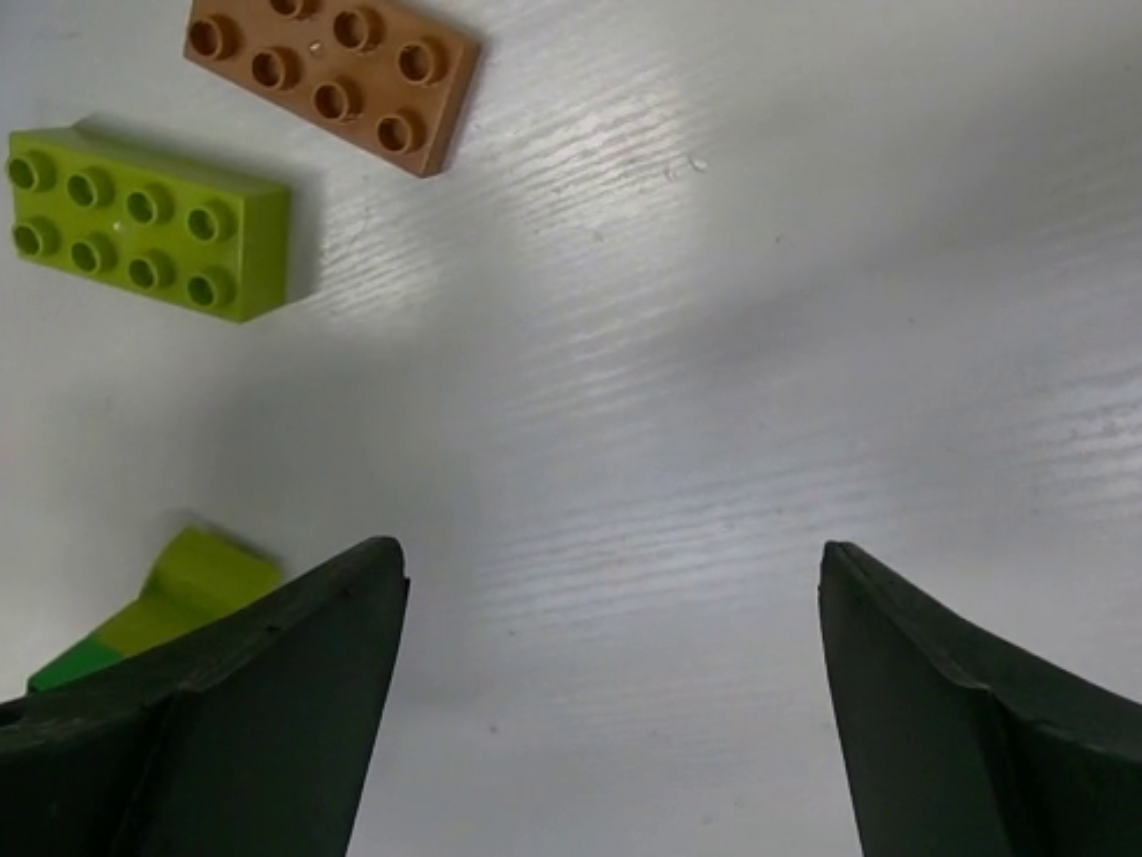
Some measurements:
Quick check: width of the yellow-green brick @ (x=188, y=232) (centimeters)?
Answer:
3.4 cm
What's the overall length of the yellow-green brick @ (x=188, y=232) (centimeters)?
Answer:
6.6 cm
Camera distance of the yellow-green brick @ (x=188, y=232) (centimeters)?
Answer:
21.0 cm
